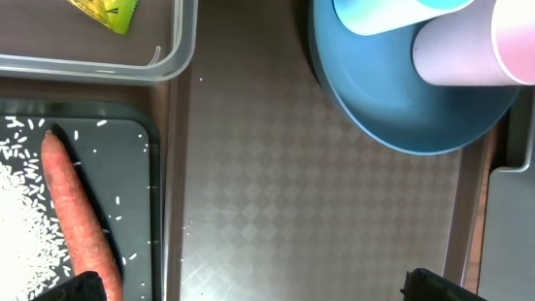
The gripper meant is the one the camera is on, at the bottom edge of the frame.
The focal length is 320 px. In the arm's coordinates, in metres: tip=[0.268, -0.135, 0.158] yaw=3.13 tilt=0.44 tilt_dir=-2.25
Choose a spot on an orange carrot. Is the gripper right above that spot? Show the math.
Orange carrot: at (86, 242)
Where the gripper would land: (194, 193)
Offset right in the image ~ -0.076 m
Offset up in the image ~ -0.028 m
Image right, in the arm's axes = (cos(yaw), sin(yaw)) = (cos(3.13), sin(3.13)) = (-1.000, 0.012)
Image up, in the arm's axes = (-sin(yaw), cos(yaw)) = (-0.012, -1.000)
Move = offset right * image right + offset up * image up = -0.076 * (-1.000, 0.012) + (-0.028) * (-0.012, -1.000) = (0.076, 0.027) m
Goal = tip + move = (0.268, -0.135) + (0.076, 0.027) = (0.344, -0.108) m
Distance to move = sqrt(0.076**2 + 0.027**2) = 0.081 m
Lined up (within 0.02 m)? 0.081 >= 0.02, so no
